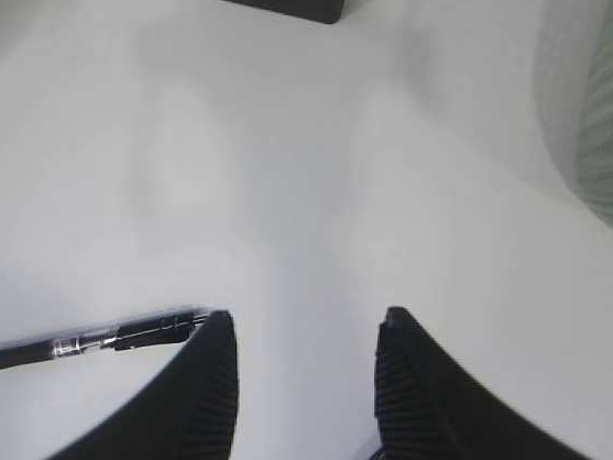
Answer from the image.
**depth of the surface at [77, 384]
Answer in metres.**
0.325 m

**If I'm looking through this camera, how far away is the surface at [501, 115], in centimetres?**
29.7 cm

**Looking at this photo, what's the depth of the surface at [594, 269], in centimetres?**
29.4 cm

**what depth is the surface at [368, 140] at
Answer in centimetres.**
30.5 cm

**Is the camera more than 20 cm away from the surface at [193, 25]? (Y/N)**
Y

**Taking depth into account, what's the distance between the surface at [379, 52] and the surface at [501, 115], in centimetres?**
7.6 cm

